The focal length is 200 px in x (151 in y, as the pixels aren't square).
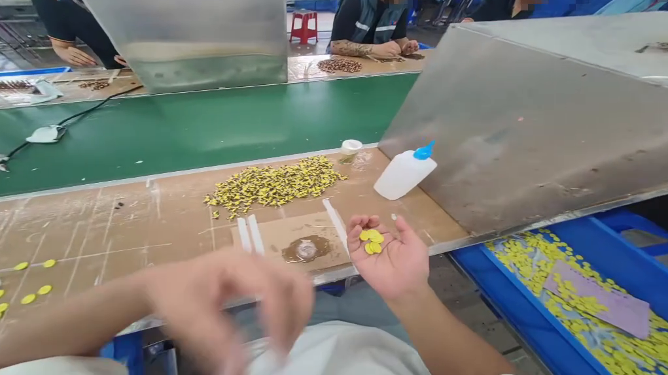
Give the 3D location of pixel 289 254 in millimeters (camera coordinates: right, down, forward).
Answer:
(-90, 179, 396)

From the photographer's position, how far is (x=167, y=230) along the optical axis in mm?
382

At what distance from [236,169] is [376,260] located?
447 mm

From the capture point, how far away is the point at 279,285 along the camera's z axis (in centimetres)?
11.9

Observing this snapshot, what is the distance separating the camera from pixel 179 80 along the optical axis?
2.354ft

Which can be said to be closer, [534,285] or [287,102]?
[534,285]

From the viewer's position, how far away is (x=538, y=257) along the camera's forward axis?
78.8 centimetres

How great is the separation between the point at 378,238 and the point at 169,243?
1.342 ft

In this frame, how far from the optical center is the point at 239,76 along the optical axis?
0.822 m

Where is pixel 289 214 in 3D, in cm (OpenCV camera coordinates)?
(-10.2, 8.2, 45.7)

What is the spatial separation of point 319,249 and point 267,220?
0.139 meters

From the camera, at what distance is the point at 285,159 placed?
581 mm

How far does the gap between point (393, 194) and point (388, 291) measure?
0.311 meters

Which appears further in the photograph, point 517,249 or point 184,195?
point 517,249

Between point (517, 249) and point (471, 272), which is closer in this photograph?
point (471, 272)

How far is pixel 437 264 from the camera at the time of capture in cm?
122.9

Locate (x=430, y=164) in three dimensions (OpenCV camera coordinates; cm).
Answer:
(17.9, -5.8, 44.0)

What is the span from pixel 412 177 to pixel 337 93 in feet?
2.924

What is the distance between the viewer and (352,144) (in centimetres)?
54.8

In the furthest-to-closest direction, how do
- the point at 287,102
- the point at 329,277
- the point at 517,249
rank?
the point at 287,102 → the point at 517,249 → the point at 329,277

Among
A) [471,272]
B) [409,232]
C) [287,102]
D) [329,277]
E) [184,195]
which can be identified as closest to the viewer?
[409,232]

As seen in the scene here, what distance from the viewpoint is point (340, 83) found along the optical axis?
107.1cm

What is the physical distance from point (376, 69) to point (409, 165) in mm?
1038
